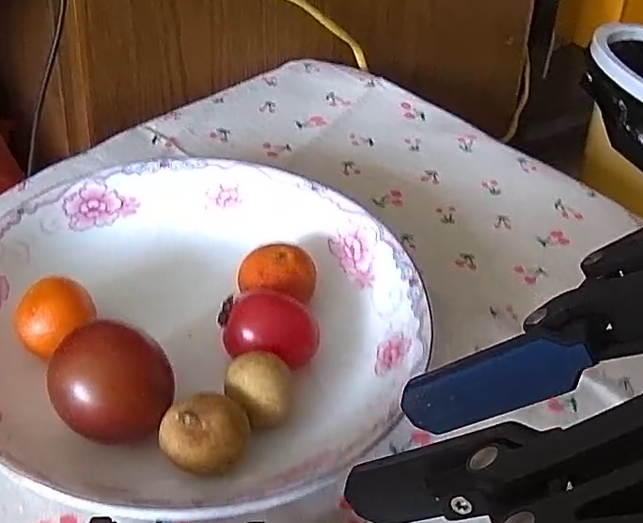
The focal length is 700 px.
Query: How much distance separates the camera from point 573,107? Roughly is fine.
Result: 81 cm
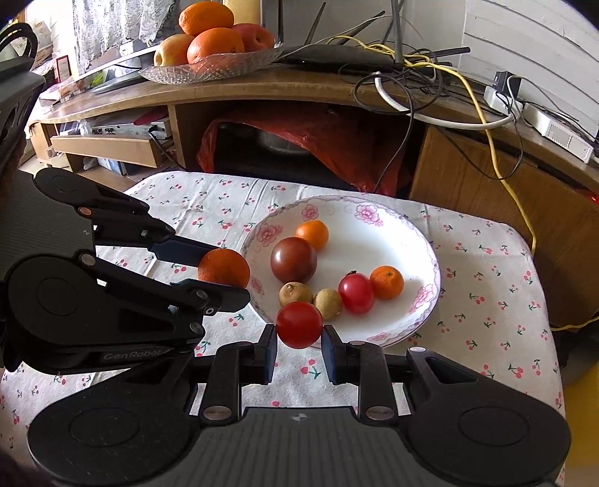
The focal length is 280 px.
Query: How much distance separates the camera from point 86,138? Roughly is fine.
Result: 48 cm
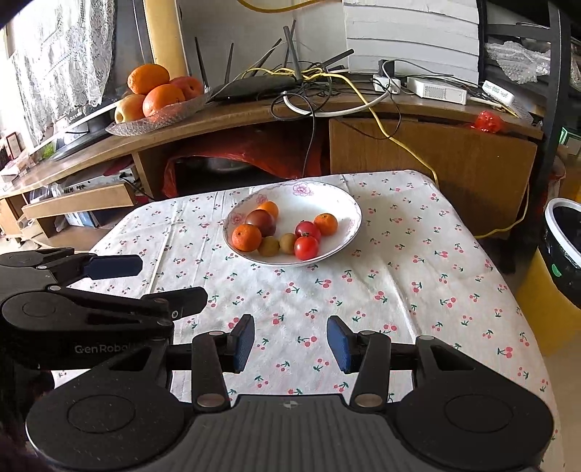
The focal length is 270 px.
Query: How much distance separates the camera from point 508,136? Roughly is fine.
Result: 35 cm
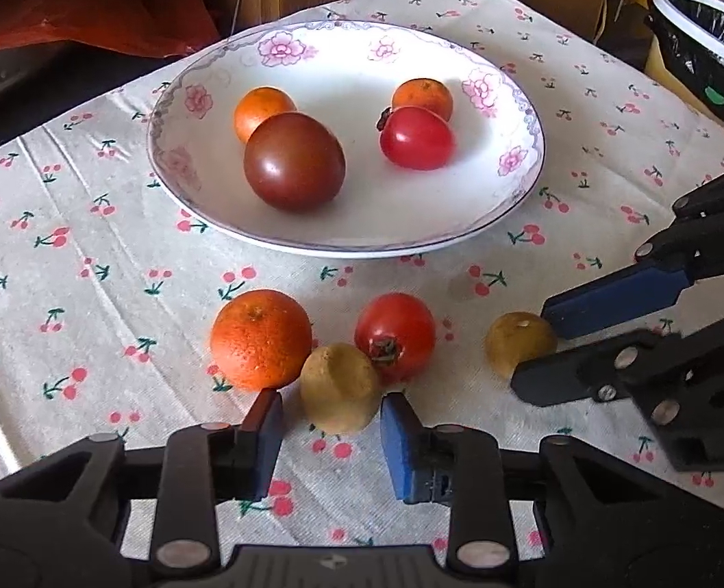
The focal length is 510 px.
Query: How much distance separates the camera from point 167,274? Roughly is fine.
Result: 20 cm
